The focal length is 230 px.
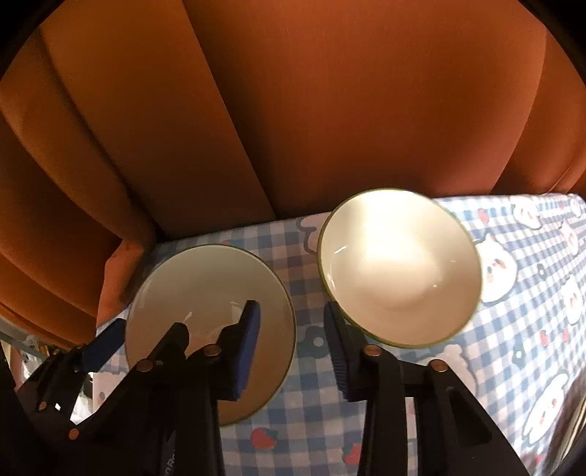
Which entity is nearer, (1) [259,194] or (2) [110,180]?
(2) [110,180]

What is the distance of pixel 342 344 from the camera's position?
3.30 inches

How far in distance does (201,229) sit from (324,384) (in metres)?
0.204

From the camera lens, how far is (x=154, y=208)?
18.7cm

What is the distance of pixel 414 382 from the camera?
0.205 ft

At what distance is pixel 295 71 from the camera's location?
0.380 ft

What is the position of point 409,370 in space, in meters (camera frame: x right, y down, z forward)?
(0.045, 0.046, 0.069)

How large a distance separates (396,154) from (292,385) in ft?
0.764

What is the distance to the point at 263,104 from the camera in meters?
0.136

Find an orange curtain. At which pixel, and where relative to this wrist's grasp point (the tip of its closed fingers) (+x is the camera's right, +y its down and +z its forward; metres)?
[293,110], offset (0.001, -0.141, 0.015)

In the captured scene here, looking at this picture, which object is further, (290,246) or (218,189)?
(290,246)

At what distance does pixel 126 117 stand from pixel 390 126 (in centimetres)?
20.6

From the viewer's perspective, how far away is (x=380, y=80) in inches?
4.84

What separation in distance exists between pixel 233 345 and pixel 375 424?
6.0cm

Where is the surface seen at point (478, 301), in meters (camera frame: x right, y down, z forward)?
(0.125, 0.034, 0.109)

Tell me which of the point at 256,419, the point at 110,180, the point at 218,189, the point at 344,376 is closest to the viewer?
the point at 344,376

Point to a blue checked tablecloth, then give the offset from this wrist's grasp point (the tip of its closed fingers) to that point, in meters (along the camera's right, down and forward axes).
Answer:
[300, 432], offset (0.007, 0.111, 0.010)

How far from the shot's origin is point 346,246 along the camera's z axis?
0.541 feet

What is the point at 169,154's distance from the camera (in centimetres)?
14.0
